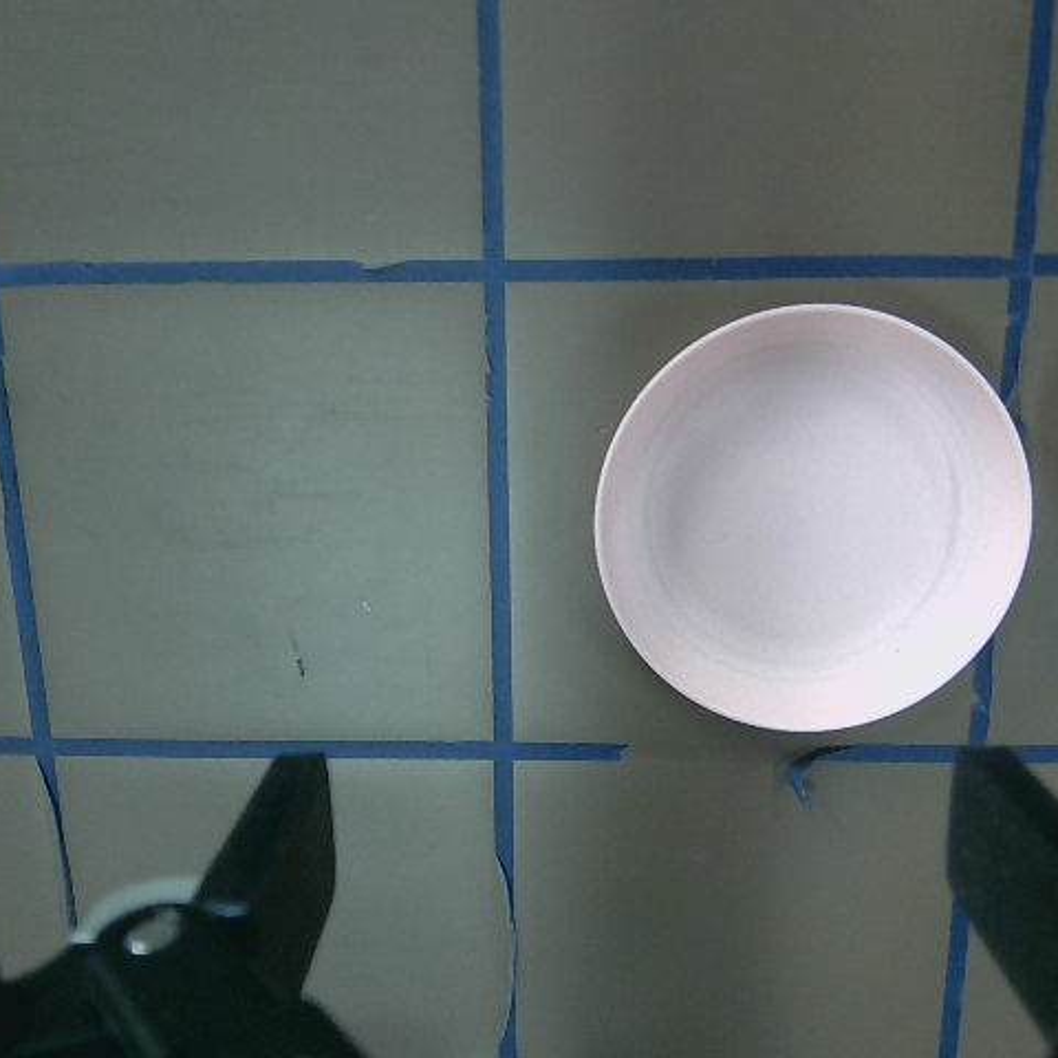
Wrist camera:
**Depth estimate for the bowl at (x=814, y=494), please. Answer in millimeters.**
Looks like 482 mm.

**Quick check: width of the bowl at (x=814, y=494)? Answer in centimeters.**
Just about 19.4 cm.

